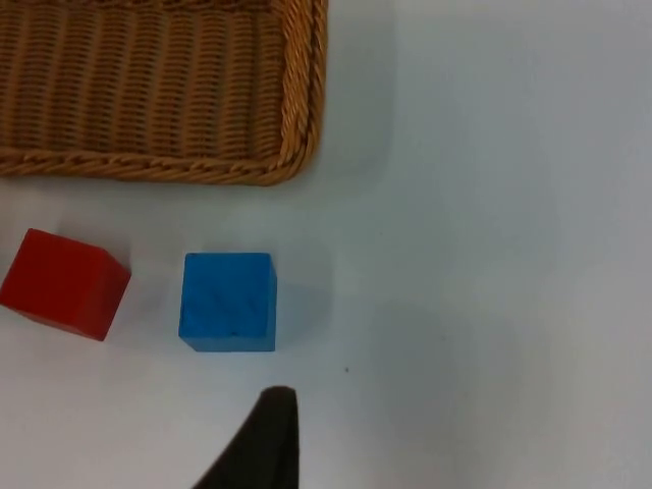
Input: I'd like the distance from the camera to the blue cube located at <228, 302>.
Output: About 34.7 cm
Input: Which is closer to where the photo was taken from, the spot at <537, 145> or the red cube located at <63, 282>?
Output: The red cube located at <63, 282>
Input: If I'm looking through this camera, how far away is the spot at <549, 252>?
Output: About 40.7 cm
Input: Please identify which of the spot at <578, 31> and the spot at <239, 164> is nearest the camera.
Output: The spot at <239, 164>
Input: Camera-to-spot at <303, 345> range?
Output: About 38.9 cm
